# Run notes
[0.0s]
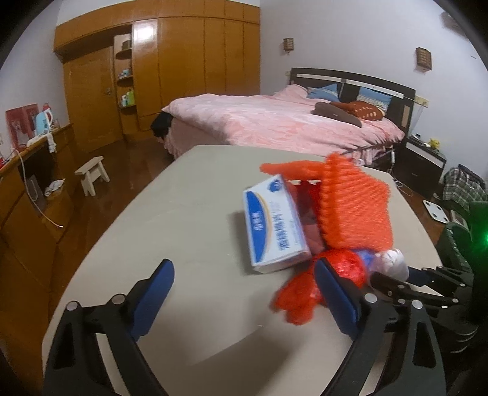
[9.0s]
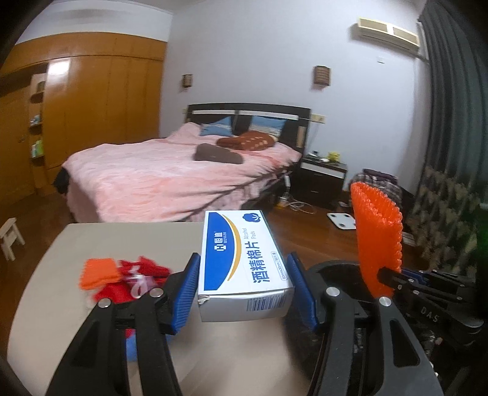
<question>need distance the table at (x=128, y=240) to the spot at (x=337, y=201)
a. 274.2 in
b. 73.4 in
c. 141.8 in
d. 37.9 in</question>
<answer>b.</answer>
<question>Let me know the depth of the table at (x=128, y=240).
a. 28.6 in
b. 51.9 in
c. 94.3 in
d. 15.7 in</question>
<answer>d.</answer>
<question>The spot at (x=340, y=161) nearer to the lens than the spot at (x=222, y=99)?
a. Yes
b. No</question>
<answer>a.</answer>
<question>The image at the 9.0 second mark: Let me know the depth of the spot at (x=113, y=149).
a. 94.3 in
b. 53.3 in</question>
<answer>b.</answer>
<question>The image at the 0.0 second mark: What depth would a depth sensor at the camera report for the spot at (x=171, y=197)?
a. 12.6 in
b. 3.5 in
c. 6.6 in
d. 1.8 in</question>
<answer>a.</answer>
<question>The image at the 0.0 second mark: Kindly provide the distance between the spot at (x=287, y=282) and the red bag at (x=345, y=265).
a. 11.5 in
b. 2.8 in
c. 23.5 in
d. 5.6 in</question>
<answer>b.</answer>
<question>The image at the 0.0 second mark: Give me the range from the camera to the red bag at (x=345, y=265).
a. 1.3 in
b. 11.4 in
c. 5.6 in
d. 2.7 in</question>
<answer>c.</answer>
